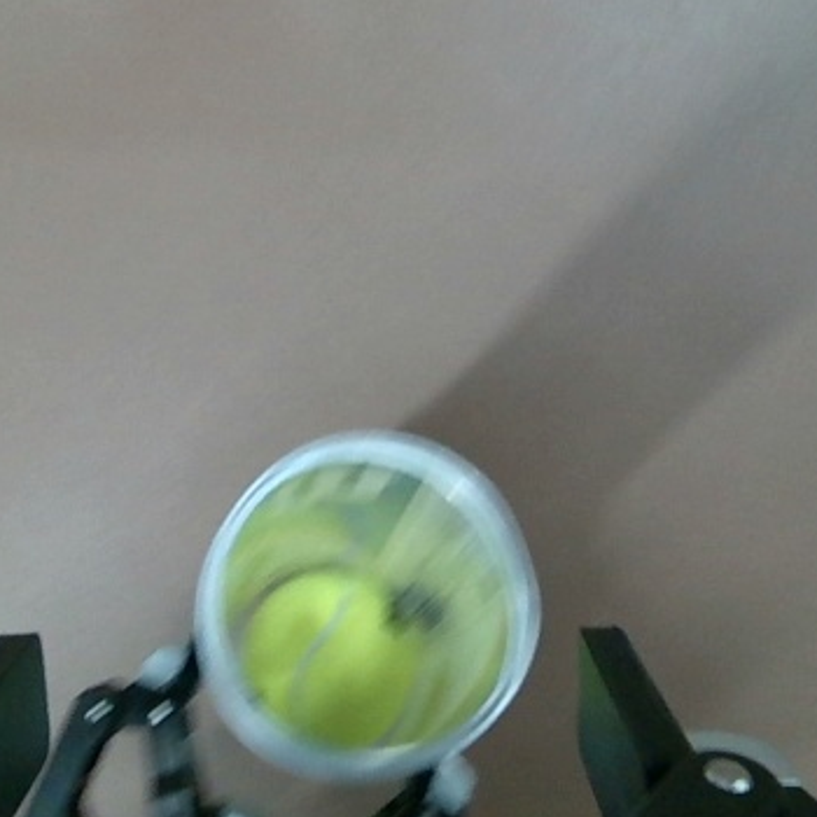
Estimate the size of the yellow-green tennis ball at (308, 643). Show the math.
Real span ≈ 4.2 cm
Opposite edges: (253, 616), (410, 694)
Span in pixels = √((410 − 253)² + (694 − 616)²) = 175 px
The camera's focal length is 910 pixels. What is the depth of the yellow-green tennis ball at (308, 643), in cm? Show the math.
Depth = focal length × real span / span in pixels = 910 × 4.2 / 175 = 21.8 cm
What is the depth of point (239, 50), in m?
0.378
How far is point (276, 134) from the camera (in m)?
0.379
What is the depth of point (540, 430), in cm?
37.5
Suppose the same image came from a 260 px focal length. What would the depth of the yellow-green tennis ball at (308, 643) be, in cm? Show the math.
Depth = focal length × real span / span in pixels = 260 × 4.2 / 175 = 6.2 cm
